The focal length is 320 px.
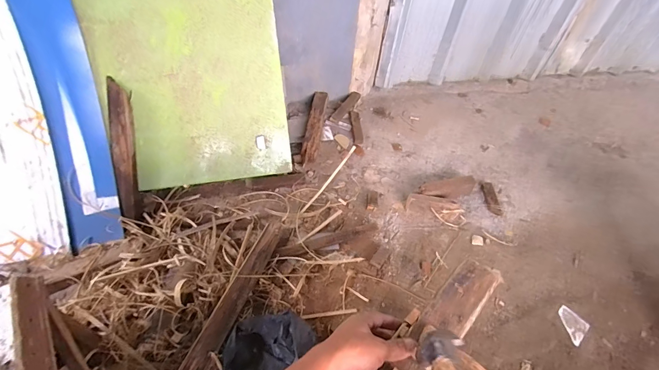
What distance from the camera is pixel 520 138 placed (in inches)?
50.95

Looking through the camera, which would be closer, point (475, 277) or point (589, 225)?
point (475, 277)

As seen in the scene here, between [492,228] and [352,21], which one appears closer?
[492,228]

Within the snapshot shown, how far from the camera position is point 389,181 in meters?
1.099

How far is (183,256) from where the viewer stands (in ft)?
2.561

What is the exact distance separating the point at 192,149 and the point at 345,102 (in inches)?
26.43

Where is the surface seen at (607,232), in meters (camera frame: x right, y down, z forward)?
(0.871, 0.148, 1.006)

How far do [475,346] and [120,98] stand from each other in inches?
42.20

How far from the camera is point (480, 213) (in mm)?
1049

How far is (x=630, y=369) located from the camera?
76.1cm

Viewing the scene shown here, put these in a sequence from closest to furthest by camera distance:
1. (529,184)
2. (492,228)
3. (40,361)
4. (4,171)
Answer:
(40,361), (4,171), (492,228), (529,184)

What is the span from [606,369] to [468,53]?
1.169 meters

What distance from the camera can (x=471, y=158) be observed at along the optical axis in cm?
120.1

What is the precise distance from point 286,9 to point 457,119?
801 millimetres

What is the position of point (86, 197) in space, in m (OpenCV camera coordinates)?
(-0.629, 0.031, 0.833)

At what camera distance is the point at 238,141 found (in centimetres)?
94.3

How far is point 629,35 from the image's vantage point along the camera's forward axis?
1.482 meters

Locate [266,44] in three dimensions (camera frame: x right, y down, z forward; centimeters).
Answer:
(-17.8, -39.8, 91.0)

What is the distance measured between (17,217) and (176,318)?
0.506 m

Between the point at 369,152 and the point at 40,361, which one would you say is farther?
the point at 369,152

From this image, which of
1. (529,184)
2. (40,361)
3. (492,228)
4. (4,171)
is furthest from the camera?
(529,184)

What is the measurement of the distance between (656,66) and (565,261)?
1479 mm

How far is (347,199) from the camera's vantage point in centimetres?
103.2
